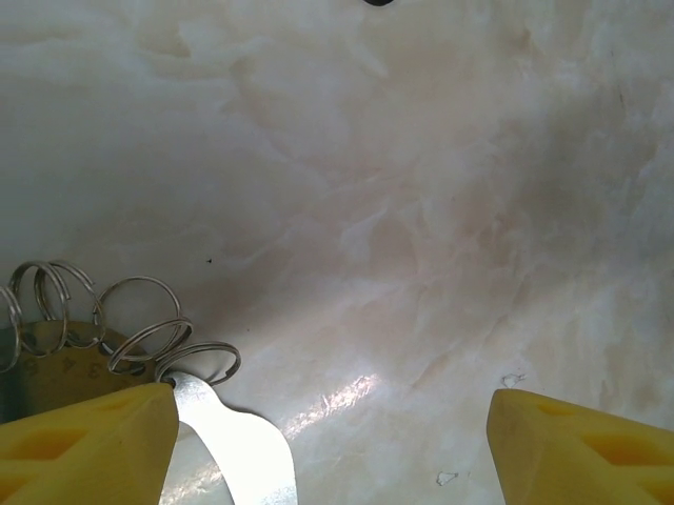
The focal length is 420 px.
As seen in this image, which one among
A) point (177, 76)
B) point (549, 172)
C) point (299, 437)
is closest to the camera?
point (177, 76)

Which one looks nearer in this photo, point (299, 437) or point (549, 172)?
point (299, 437)

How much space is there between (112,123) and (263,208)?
0.048 metres

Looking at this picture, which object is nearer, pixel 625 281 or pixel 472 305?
pixel 472 305

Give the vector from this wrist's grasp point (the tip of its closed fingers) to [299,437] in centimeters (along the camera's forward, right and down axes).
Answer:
(4.5, -1.1, 2.7)

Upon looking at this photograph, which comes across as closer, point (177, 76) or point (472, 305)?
point (177, 76)

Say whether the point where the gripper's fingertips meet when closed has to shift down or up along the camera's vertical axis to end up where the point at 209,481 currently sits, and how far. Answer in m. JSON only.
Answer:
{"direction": "down", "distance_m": 0.034}

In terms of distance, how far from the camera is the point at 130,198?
0.371 ft

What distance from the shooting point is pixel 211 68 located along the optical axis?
0.122 meters

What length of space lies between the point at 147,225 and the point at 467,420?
0.146 metres

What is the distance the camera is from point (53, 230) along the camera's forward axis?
105 mm

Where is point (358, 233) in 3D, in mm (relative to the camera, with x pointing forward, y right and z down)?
(147, 10, -8)

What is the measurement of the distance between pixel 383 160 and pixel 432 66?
0.045 metres

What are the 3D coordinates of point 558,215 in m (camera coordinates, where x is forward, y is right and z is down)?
(0.199, 0.111, -0.020)

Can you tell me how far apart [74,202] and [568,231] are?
20.7cm

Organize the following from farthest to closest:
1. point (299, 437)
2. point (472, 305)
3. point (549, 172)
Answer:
point (549, 172), point (472, 305), point (299, 437)

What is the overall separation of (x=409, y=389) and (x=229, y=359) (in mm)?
72

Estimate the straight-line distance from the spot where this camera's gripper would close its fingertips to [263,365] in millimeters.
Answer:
44

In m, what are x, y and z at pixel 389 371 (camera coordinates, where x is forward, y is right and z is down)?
(0.155, 0.022, 0.043)

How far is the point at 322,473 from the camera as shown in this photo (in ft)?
0.468

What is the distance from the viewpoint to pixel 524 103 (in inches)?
7.33

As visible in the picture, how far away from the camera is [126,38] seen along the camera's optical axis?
0.367 feet

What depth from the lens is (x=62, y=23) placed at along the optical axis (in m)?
0.105

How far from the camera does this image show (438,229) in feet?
0.539

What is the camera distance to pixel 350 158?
0.476 ft

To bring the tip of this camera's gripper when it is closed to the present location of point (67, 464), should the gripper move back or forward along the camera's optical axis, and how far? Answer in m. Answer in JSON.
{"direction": "back", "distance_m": 0.033}

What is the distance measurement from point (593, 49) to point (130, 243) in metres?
0.236
